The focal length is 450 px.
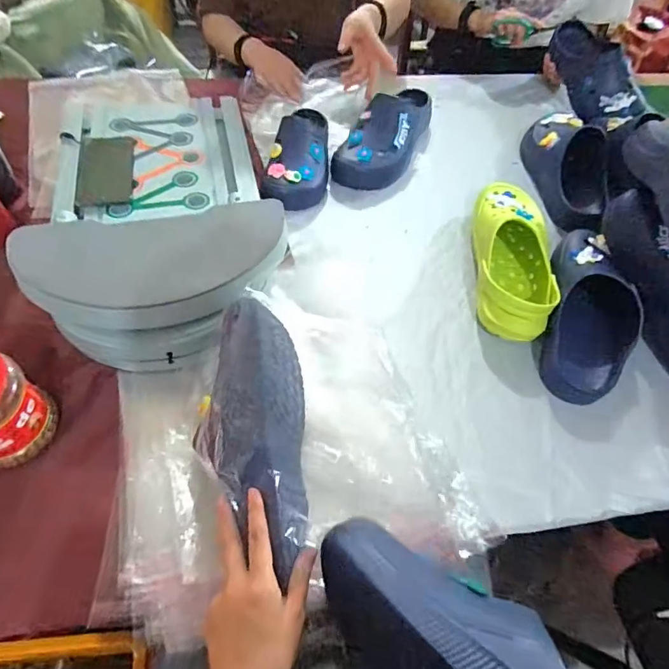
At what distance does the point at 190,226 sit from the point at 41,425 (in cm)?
27.9

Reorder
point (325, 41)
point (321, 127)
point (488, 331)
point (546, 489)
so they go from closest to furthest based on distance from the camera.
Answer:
1. point (546, 489)
2. point (488, 331)
3. point (321, 127)
4. point (325, 41)

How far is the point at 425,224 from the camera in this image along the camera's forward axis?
74.5 centimetres

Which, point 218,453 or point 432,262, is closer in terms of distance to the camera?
point 218,453

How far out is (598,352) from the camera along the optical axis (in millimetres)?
567

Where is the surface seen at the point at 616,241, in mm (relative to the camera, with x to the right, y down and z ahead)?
(400, -131, 636)

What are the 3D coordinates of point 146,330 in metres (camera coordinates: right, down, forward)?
(-0.219, -0.005, 0.522)

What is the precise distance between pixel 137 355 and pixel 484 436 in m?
0.430

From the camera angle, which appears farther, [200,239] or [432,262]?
[432,262]

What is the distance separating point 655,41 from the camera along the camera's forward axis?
3.959ft

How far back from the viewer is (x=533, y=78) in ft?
3.195

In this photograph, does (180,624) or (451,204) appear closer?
(180,624)

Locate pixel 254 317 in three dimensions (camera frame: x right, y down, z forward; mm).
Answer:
(-86, -19, 480)

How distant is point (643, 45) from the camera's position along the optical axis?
1.229 metres

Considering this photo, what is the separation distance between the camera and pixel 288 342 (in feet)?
1.783

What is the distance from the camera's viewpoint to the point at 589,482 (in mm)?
528

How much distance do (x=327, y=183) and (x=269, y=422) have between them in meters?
0.481

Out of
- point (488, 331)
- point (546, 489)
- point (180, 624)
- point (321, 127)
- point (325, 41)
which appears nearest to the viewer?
point (180, 624)

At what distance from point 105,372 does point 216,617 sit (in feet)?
1.081

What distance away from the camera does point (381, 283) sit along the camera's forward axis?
68.4 centimetres

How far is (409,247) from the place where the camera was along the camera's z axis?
2.361ft

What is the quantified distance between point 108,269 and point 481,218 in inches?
20.48

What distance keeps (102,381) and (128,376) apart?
30 millimetres
